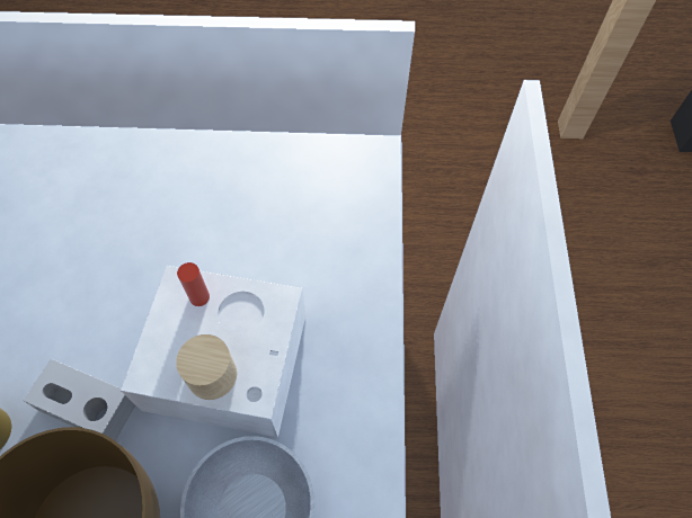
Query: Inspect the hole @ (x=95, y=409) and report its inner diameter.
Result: 1 inch
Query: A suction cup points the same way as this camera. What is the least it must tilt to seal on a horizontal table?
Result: 29°
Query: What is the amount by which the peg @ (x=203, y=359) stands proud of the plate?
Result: 2 inches
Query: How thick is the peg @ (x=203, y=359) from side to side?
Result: 2 inches
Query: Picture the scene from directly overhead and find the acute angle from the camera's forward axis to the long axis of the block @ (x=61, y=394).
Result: 69°
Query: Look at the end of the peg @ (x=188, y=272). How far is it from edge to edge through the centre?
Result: 1 inch
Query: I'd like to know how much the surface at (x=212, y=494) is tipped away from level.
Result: 37°
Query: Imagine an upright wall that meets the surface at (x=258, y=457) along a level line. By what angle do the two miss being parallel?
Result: 46°
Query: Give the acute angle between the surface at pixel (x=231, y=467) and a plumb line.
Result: 50°
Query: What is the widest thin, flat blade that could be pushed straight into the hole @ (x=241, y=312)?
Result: 2 inches
